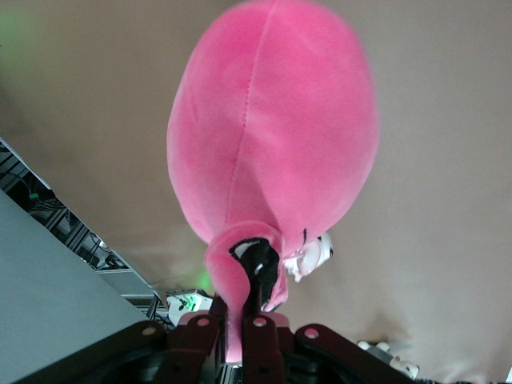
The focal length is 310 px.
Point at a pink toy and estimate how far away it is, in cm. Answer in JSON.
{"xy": [273, 134], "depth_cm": 15.8}
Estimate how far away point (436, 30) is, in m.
0.416
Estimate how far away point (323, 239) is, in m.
0.646
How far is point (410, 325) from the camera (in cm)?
101.3
